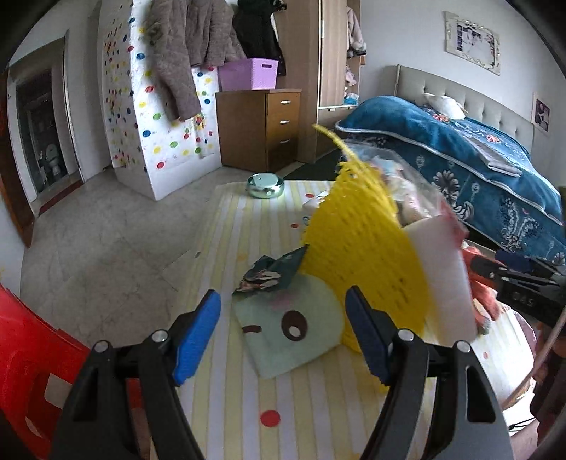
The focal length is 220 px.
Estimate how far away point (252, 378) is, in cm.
15.1
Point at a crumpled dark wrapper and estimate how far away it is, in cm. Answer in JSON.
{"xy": [270, 276], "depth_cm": 18.9}
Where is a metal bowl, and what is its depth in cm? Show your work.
Location: (263, 184)
Opposite edges: (246, 185), (284, 185)
Size in the image = 284 - 246 = 38 px
Physical size: about 6.8 cm
Distance = focal length * physical size / size in the image = 220 * 6.8 / 38 = 39.4 cm
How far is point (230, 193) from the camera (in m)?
0.390
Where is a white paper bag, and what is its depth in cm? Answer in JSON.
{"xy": [445, 279], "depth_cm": 11.3}
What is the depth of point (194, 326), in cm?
8.1
